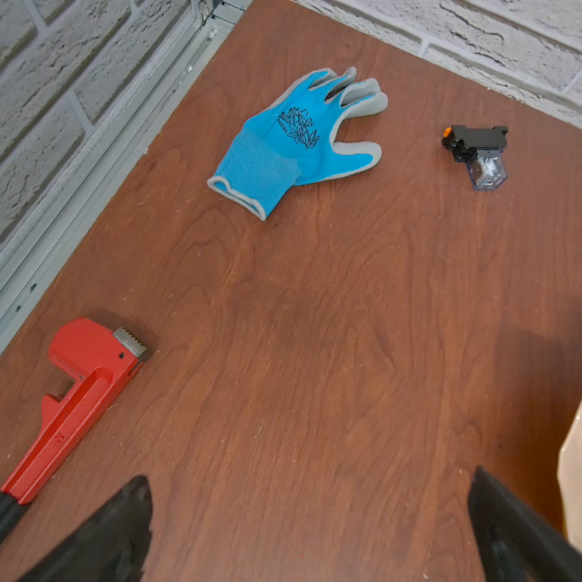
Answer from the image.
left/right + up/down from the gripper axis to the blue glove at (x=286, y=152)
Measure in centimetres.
2.7 cm to the left, 6.2 cm up
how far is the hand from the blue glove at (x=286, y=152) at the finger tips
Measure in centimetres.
30.1 cm
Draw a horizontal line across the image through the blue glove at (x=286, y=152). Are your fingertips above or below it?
below
